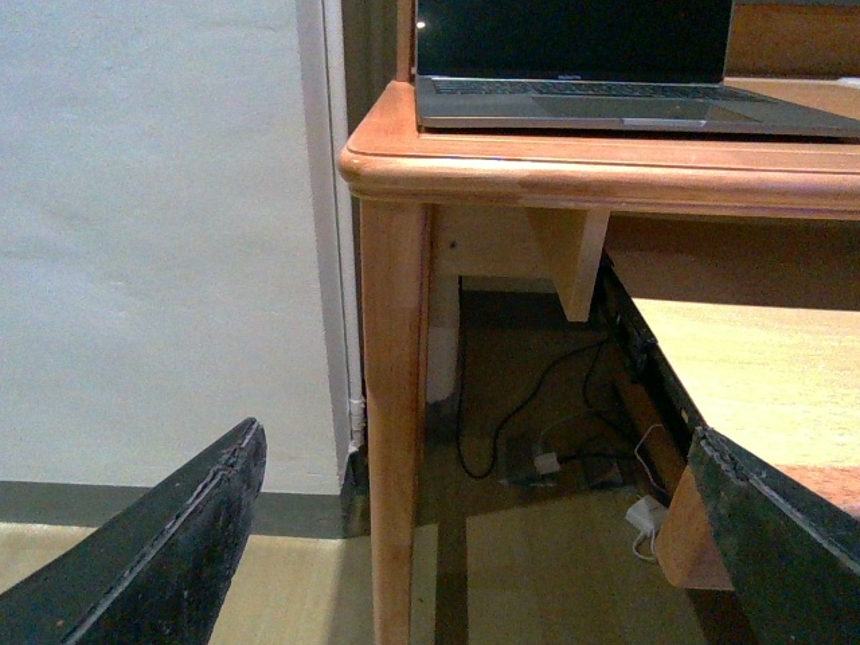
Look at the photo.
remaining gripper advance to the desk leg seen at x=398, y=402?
roughly 24 cm
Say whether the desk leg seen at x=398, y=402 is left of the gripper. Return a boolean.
true
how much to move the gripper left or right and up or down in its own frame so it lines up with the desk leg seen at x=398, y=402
3 cm to the left, 17 cm down
